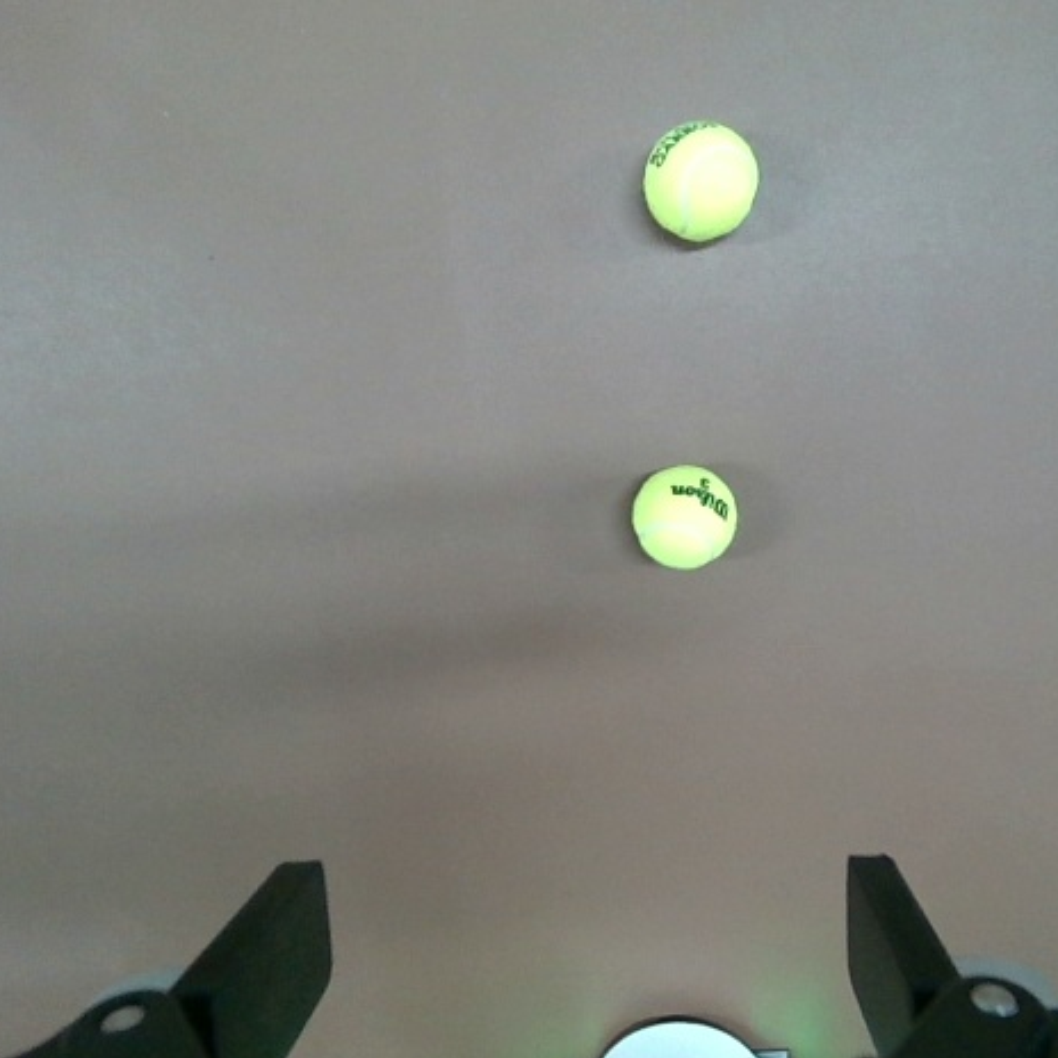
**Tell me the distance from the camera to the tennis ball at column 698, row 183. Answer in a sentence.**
The range from the camera to the tennis ball at column 698, row 183 is 509 mm.

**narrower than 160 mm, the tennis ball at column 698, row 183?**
Yes.

